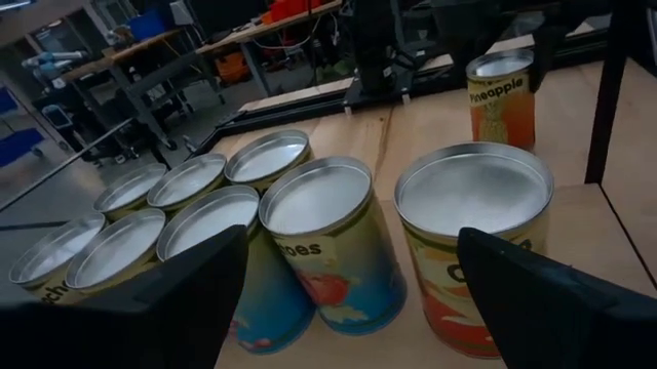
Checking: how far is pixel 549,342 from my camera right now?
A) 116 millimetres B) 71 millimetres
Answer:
B) 71 millimetres
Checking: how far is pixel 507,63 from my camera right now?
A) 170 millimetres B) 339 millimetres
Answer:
B) 339 millimetres
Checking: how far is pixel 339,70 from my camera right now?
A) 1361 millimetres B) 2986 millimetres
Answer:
B) 2986 millimetres
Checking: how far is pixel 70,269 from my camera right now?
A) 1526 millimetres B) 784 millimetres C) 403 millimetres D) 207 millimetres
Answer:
D) 207 millimetres
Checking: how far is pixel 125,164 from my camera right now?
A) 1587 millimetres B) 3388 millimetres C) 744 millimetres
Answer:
B) 3388 millimetres
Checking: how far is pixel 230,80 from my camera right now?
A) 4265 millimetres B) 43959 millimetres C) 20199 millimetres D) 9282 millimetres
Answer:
A) 4265 millimetres
